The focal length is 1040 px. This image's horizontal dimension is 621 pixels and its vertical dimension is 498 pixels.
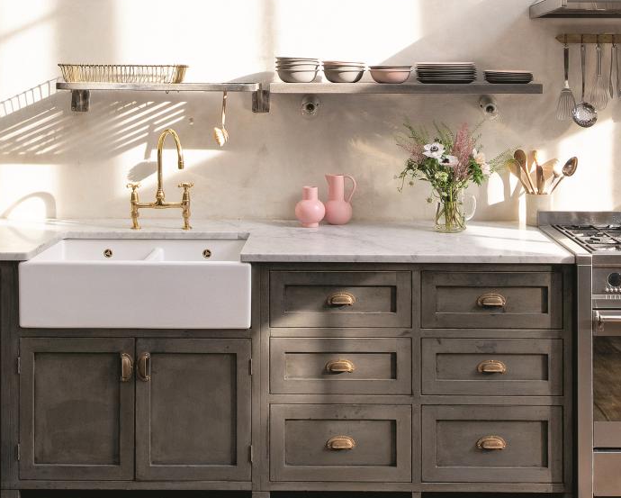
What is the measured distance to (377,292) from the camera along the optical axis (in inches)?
138

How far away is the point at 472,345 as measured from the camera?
11.5 feet

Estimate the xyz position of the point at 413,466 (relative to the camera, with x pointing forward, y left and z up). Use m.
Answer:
(3.53, -0.35, -0.73)

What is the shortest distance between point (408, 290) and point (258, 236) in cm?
65

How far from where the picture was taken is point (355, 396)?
3523mm

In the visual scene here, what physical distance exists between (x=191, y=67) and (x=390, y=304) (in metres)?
1.34

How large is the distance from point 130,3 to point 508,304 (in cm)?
191

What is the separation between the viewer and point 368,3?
4097 mm

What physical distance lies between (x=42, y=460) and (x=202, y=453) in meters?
0.54

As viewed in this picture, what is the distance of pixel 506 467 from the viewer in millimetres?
3537

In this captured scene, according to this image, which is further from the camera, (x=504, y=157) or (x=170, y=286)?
(x=504, y=157)

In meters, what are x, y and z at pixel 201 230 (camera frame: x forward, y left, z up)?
(3.92, 0.41, 0.07)

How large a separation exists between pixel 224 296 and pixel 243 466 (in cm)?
59

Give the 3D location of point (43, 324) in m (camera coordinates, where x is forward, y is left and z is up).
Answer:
(3.48, 0.89, -0.25)

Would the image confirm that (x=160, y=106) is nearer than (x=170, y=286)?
No

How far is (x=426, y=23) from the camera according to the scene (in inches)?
162

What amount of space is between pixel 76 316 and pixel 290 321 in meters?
0.71

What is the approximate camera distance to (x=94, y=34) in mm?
4129

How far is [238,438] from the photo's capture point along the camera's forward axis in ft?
11.6

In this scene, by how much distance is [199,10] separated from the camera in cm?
411
